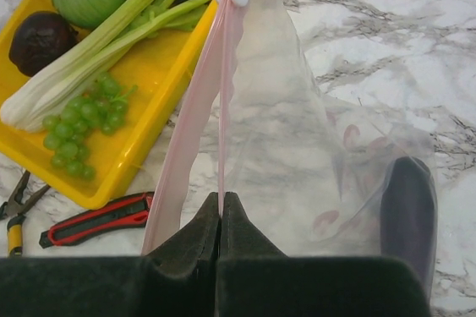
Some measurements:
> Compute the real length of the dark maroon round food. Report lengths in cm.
8.3 cm
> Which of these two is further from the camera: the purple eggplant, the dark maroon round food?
the dark maroon round food
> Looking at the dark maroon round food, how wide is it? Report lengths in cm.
5.7 cm
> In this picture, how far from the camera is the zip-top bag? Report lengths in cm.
38.1 cm
